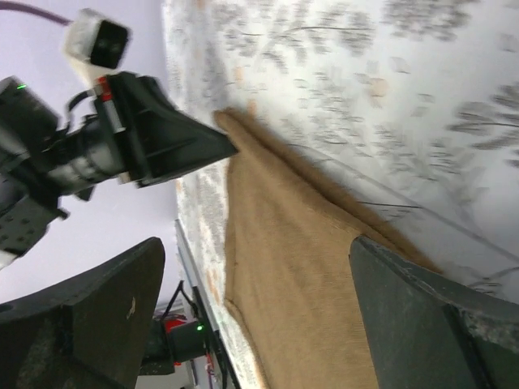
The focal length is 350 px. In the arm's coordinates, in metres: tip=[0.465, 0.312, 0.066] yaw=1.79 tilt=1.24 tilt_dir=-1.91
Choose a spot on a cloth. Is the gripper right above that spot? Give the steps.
Cloth: at (297, 220)
Going straight down, the gripper lands at: (355, 222)
Offset right in the image ≈ -0.055 m
Offset up in the image ≈ -0.022 m
Image right, in the arm's axes = (cos(yaw), sin(yaw)) = (cos(1.79), sin(1.79)) = (-0.217, 0.976)
Image up, in the arm's axes = (-sin(yaw), cos(yaw)) = (-0.976, -0.217)
Move = offset right × image right + offset up × image up = -0.055 × (-0.217, 0.976) + (-0.022) × (-0.976, -0.217) = (0.033, -0.049) m
Target = tip + move = (0.465, 0.312) + (0.033, -0.049) = (0.498, 0.263) m
Length of the move = √(0.033² + (-0.049)²) = 0.059 m
Lined up (within 0.02 m)? 0.059 ≥ 0.02, so no
